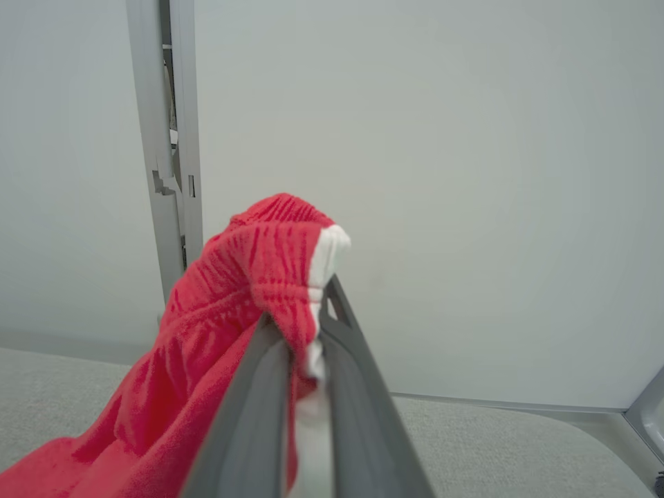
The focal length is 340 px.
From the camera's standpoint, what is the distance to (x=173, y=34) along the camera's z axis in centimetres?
41.9

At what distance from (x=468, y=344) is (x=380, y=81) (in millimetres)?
488

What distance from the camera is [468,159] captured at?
0.503 meters

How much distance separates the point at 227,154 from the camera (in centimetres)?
49.0

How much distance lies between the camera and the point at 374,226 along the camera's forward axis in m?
0.546

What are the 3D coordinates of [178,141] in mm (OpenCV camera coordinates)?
(-227, -159, 482)

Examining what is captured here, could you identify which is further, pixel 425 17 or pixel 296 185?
pixel 296 185

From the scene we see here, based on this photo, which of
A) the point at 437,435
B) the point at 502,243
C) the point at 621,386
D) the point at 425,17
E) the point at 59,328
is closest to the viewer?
the point at 437,435

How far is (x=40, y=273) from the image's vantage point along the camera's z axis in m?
0.568

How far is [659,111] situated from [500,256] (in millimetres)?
275

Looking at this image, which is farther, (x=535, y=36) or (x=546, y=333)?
(x=546, y=333)

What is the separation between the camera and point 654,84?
461mm

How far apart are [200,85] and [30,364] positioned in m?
0.396

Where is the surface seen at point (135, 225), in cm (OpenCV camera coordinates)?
(-32.5, -3.8, 53.3)

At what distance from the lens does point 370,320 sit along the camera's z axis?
63.1cm

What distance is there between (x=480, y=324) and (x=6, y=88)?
2.774 ft

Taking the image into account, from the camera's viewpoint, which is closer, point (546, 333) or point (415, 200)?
point (415, 200)

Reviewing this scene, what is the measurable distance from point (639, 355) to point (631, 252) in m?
0.246

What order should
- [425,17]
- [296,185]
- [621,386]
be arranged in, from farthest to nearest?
[621,386] → [296,185] → [425,17]

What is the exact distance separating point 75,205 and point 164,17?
1.061 ft

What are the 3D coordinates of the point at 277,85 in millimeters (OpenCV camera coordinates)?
(-73, -218, 448)

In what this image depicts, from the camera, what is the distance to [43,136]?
0.460m

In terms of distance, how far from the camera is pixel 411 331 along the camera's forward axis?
2.122 feet
